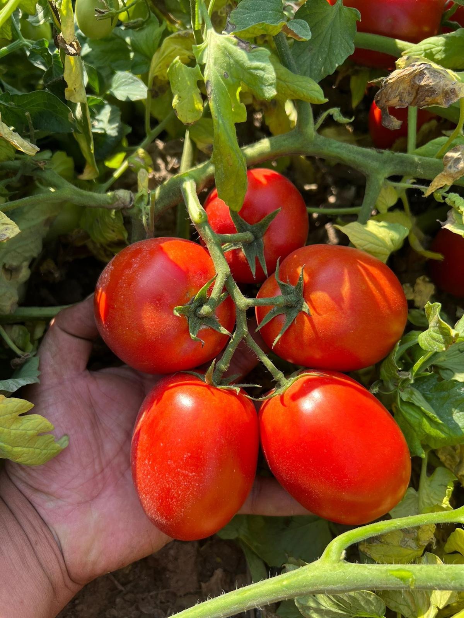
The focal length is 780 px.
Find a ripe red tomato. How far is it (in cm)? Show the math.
Pixel: (193, 456)
Edges: (188, 540), (198, 378)
Size in the image = sqrt((198 - 188)^2 + (540 - 378)^2) = 162 px
True size: about 7.0 cm
Depth = focal length * true size / size in the image = 780 * 7.0 / 162 = 33.7 cm
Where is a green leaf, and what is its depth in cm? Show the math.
Pixel: (229, 106)
Edges: (231, 207), (233, 37)
Size in the image = sqrt((233 - 231)^2 + (207 - 37)^2) = 170 px
True size: about 6.8 cm
Depth = focal length * true size / size in the image = 780 * 6.8 / 170 = 31.2 cm
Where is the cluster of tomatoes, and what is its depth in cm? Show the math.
Pixel: (286, 423)
Edges: (209, 197), (308, 509)
Size in the image = sqrt((308 - 209)^2 + (509 - 197)^2) = 327 px
True size: about 14.5 cm
Depth = focal length * true size / size in the image = 780 * 14.5 / 327 = 34.6 cm
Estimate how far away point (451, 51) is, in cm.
37.0
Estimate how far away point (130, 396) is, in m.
0.429
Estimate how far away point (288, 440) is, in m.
0.339
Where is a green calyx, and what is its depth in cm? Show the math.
Pixel: (289, 304)
Edges: (273, 347), (303, 265)
Size in the image = sqrt((303 - 273)^2 + (347 - 265)^2) = 87 px
True size: about 3.9 cm
Depth = focal length * true size / size in the image = 780 * 3.9 / 87 = 35.0 cm
